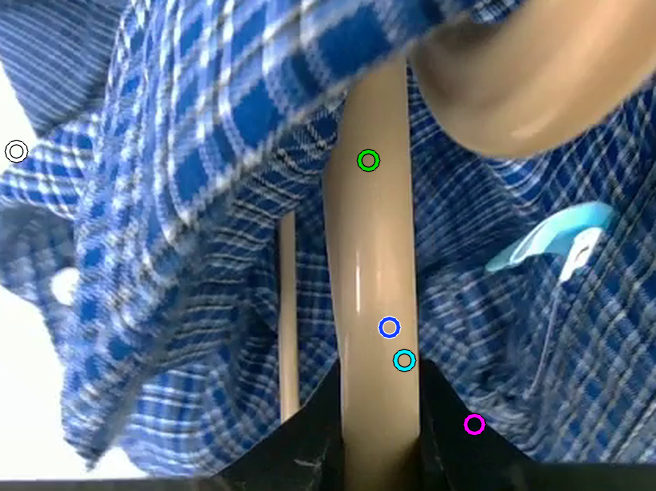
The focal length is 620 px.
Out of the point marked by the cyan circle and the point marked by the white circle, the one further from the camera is the point marked by the white circle.
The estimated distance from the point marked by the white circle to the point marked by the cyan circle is 32.5 centimetres.
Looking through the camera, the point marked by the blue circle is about 10.0 centimetres away.
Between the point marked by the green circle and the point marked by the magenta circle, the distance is 4.8 centimetres.
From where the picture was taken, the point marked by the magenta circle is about 9.8 centimetres away.
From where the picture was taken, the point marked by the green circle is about 10.7 centimetres away.
